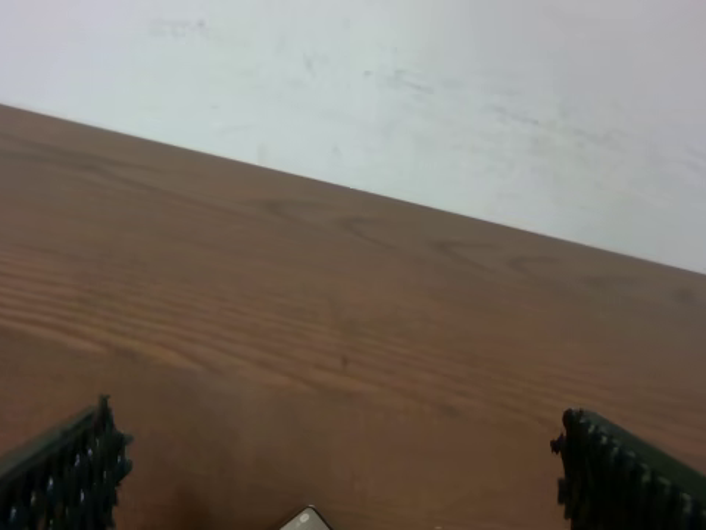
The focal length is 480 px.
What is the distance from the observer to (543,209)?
0.65m

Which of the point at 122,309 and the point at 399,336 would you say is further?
the point at 399,336

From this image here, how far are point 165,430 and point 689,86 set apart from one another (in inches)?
25.97

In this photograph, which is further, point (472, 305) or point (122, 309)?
point (472, 305)

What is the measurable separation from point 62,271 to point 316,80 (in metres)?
0.34

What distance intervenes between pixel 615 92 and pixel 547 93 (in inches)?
3.22

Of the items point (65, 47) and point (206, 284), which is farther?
point (65, 47)

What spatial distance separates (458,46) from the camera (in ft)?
1.75

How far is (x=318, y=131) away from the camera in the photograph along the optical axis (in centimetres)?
57.9

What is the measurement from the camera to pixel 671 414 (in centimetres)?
39.8

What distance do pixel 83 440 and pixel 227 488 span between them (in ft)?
0.63

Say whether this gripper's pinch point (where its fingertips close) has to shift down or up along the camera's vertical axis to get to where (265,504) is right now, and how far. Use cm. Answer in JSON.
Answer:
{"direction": "down", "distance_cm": 9.0}

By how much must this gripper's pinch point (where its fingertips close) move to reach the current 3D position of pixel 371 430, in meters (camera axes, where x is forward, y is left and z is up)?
(0.209, -0.013, -0.072)

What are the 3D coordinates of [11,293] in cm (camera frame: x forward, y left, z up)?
(32.0, 23.1, -1.9)

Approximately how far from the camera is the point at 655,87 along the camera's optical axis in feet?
1.84

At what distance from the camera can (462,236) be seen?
58.8 centimetres

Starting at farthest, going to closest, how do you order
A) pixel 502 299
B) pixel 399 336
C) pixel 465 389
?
1. pixel 502 299
2. pixel 399 336
3. pixel 465 389

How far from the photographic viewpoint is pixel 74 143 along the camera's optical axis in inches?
20.57

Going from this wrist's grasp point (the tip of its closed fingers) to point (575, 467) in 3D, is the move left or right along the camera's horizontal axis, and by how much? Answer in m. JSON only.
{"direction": "right", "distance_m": 0.044}

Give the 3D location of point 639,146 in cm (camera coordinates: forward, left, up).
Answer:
(60.0, -36.2, 15.0)

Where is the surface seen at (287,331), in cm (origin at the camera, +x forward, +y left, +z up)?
(36.1, 4.9, -5.0)

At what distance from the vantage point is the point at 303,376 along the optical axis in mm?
328

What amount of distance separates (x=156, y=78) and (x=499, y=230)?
1.505ft

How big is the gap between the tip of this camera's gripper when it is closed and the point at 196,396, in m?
0.22

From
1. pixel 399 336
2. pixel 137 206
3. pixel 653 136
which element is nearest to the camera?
pixel 399 336

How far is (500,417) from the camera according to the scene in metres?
0.34

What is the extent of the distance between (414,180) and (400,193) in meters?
0.02
